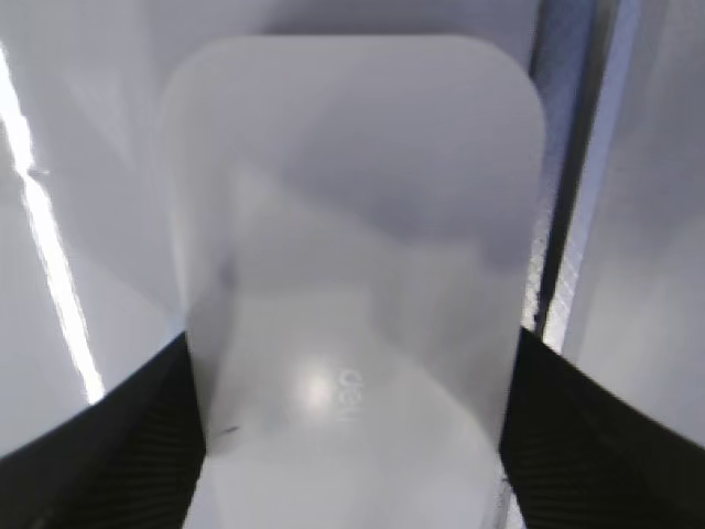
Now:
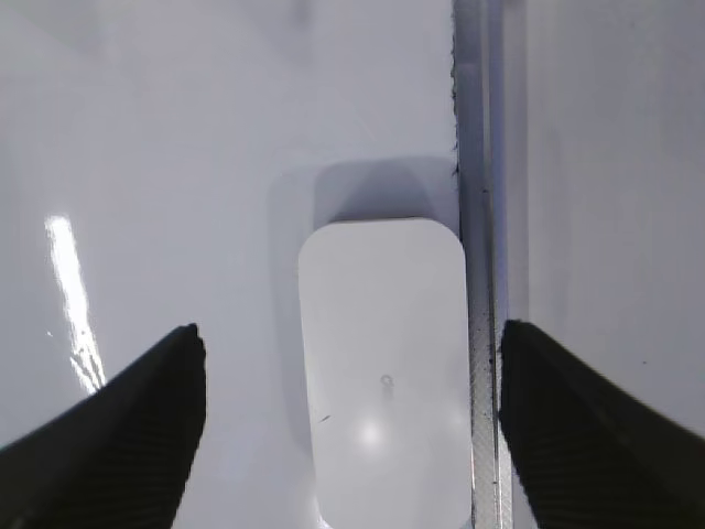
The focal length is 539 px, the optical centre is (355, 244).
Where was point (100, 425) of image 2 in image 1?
on the gripper
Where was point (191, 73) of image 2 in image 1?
out of view
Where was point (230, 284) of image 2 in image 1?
[73, 139]
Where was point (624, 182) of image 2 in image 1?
out of view
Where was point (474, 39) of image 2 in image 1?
out of view
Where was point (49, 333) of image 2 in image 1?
out of view
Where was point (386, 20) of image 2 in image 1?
out of view
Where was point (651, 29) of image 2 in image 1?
out of view
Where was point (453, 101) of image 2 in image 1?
out of view
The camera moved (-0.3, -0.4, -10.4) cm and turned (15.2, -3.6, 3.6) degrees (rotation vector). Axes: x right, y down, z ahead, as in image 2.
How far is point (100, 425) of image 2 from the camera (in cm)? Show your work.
In image 1: it moves with the camera, so can't triangulate
Estimated depth ~ 8.0 cm
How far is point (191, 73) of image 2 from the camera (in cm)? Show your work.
In image 1: out of view, so can't triangulate
Estimated depth ~ 21.4 cm
